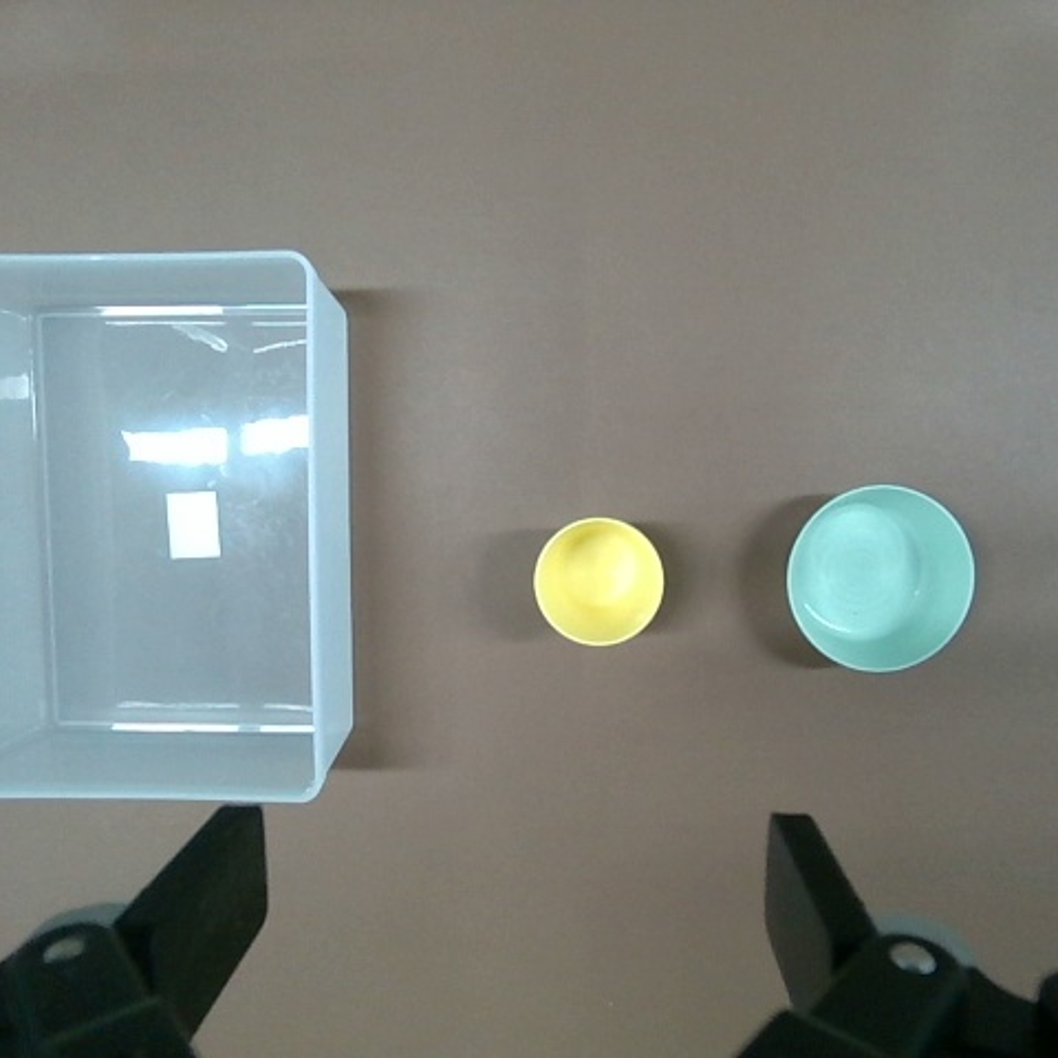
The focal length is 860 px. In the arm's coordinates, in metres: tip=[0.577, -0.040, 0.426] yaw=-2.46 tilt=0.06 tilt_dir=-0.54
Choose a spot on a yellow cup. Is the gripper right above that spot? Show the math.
Yellow cup: pixel (598, 583)
Spot straight below the gripper: (569, 620)
Gap right in the picture: about 0.019 m
Gap up in the picture: about 0.019 m
Picture right, in the arm's axes = (cos(yaw), sin(yaw)) = (cos(-2.46), sin(-2.46)) = (-0.777, -0.630)
Picture up, in the arm's axes = (-sin(yaw), cos(yaw)) = (0.630, -0.777)
Move = gap right * picture right + gap up * picture up = 0.019 * (-0.777, -0.630) + 0.019 * (0.630, -0.777) = (-0.003, -0.027) m
Goal = tip + move = (0.577, -0.040) + (-0.003, -0.027) = (0.574, -0.067) m
Distance to move = sqrt((-0.003)^2 + (-0.027)^2) = 0.027 m
Lined up (within 0.02 m)? 0.027 >= 0.02, so no
